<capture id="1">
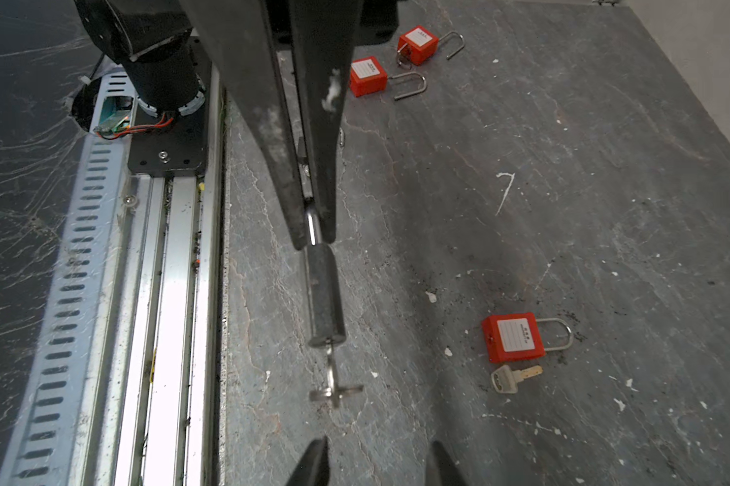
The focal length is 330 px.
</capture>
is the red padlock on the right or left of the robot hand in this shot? right
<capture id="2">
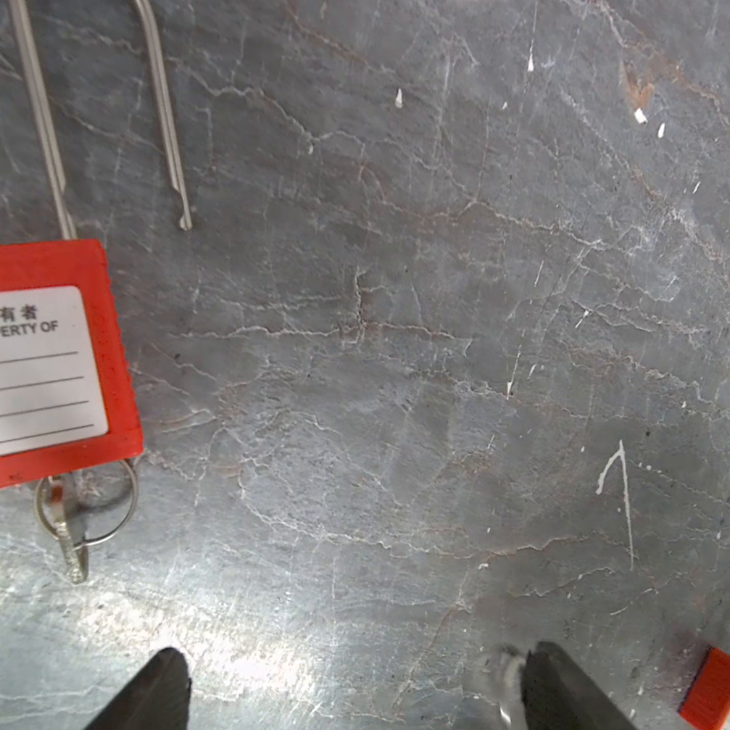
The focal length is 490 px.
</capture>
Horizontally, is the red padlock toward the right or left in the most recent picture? right
